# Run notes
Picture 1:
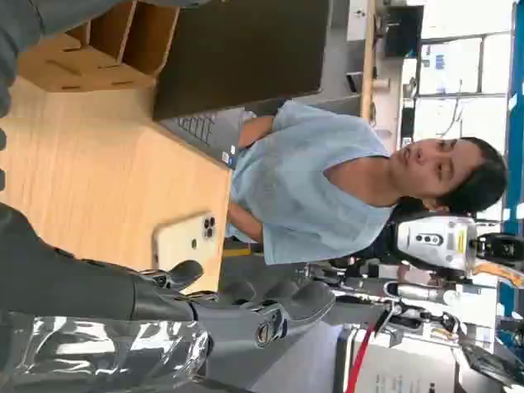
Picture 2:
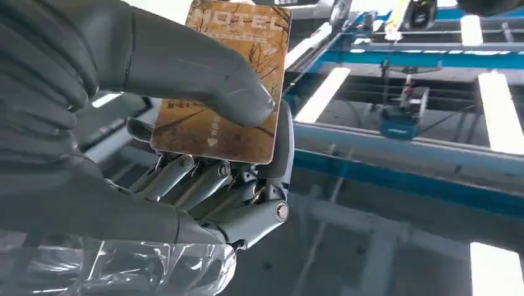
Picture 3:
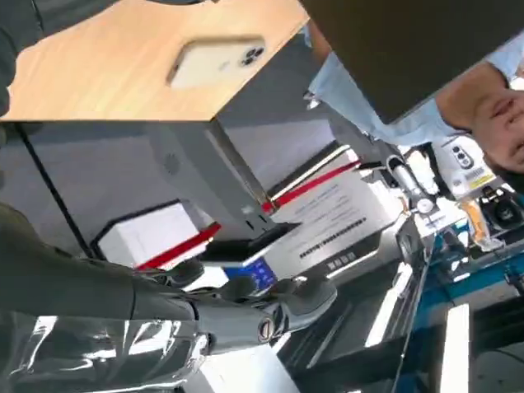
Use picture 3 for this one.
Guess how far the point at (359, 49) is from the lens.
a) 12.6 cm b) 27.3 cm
b)
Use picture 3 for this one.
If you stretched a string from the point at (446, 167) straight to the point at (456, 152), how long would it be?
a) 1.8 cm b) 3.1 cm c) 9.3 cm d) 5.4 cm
c)
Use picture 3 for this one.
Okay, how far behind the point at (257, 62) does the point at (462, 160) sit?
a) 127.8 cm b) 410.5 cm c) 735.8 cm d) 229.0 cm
a)
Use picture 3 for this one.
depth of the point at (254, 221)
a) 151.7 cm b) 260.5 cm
a)
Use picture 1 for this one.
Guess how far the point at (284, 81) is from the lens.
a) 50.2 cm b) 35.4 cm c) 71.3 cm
b)
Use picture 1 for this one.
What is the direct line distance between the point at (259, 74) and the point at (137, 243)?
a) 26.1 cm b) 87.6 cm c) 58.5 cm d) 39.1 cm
a)
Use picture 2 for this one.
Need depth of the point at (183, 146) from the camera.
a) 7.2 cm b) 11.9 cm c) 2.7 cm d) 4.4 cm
b)
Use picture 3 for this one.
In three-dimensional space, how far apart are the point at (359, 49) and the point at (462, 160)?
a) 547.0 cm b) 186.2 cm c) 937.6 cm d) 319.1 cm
b)
